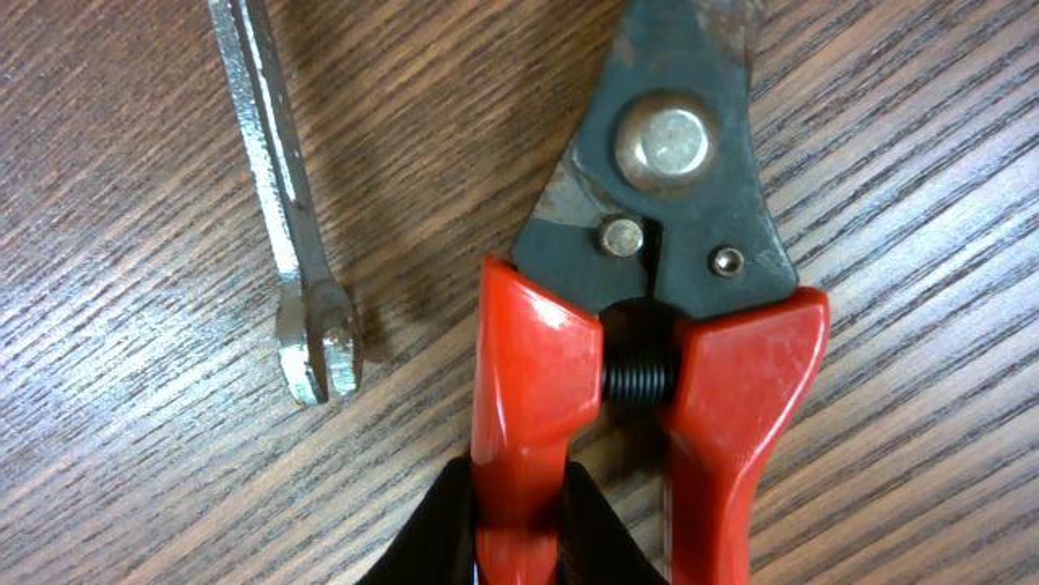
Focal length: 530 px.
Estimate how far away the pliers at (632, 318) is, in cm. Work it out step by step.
Physical size ≈ 5.0 cm
Edge pixels: (484, 262), (810, 385)
Apparent size = √((810 - 484)² + (385 - 262)²) = 348 px
Distance from the camera = focal length · physical size / apparent size = 530 · 5.0 / 348 = 7.6 cm
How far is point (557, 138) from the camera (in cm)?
8.4
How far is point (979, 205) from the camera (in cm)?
8.5
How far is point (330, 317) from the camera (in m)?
0.08
